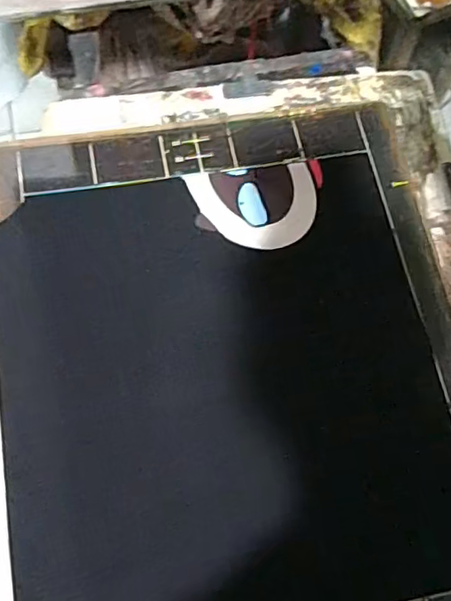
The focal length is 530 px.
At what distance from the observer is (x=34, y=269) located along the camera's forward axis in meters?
0.695

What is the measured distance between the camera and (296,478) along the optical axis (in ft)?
2.155

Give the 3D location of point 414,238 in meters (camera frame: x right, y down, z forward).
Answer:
(0.269, -0.079, 0.762)

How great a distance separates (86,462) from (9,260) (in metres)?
0.278

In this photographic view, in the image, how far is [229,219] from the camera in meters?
0.751

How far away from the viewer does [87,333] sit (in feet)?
2.252

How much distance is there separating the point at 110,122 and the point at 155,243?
0.206m

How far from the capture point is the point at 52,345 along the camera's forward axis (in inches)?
26.31

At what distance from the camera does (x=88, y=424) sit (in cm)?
65.2

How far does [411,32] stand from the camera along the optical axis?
4.024 ft

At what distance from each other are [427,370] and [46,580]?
1.725ft

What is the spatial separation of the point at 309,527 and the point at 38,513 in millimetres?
325

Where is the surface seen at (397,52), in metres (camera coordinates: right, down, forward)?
(0.390, -0.546, 1.257)

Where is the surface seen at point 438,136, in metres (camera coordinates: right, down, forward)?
(0.328, -0.242, 0.840)

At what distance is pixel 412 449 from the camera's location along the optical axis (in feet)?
2.164

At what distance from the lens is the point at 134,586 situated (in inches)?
23.33
